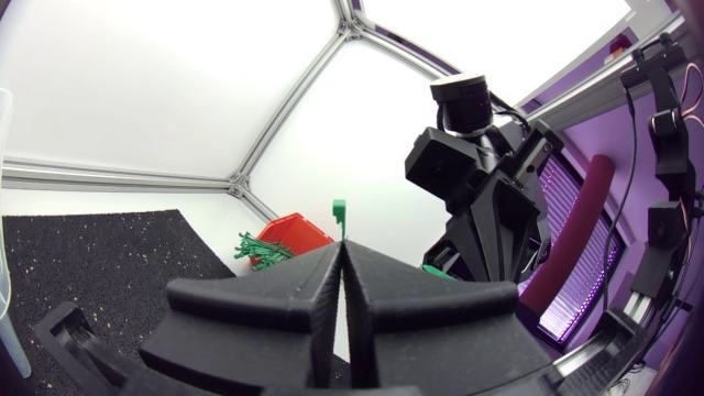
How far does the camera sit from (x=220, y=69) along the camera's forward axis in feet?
1.724

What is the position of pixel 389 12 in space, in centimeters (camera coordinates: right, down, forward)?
(15.1, -52.0, 64.4)

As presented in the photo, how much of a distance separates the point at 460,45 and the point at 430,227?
1.875 ft

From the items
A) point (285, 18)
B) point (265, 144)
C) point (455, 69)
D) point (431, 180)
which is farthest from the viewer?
point (265, 144)

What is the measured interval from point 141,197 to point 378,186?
0.689m

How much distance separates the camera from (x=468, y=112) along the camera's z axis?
8.63 inches

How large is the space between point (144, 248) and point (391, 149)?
0.731 m

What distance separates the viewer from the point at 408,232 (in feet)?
2.560

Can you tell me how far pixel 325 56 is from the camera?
32.68 inches

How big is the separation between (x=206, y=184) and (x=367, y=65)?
679 mm

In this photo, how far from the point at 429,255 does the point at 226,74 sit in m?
0.609

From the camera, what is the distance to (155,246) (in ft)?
1.149

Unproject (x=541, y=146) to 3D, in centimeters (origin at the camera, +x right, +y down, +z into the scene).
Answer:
(13.6, -2.2, 12.9)

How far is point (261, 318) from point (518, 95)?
808 millimetres

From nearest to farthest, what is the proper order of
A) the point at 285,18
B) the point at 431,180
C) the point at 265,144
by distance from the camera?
the point at 431,180 → the point at 285,18 → the point at 265,144

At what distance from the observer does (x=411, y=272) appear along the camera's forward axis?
61 millimetres

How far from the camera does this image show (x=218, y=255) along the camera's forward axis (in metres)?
0.491

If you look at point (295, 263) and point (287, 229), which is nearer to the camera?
point (295, 263)

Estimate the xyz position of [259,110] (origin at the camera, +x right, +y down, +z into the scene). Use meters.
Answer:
(-0.273, -0.226, 0.771)

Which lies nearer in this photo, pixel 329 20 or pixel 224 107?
pixel 224 107

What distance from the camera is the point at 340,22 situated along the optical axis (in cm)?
79.6

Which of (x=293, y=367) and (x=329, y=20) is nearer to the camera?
(x=293, y=367)

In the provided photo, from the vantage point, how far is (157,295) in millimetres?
270
